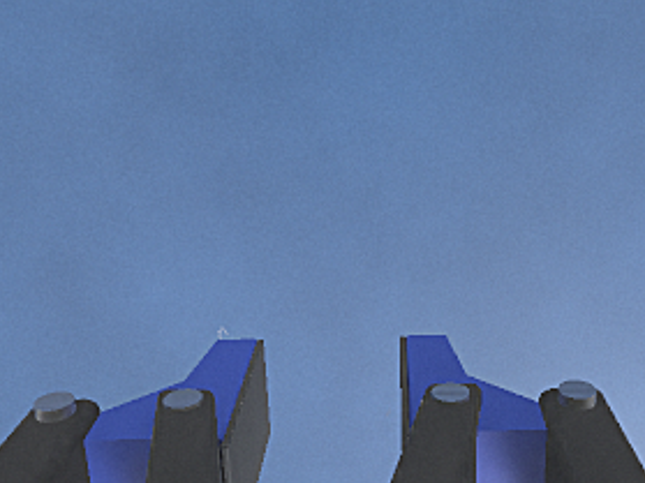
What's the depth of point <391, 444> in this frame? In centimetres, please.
Depth: 20.7 centimetres.
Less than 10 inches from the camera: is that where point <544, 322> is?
yes
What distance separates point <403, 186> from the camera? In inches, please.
Looks like 7.3 inches.
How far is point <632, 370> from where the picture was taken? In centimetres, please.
Approximately 19.6 centimetres.
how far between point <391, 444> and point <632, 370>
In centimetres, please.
Somewhere around 6.1 centimetres.
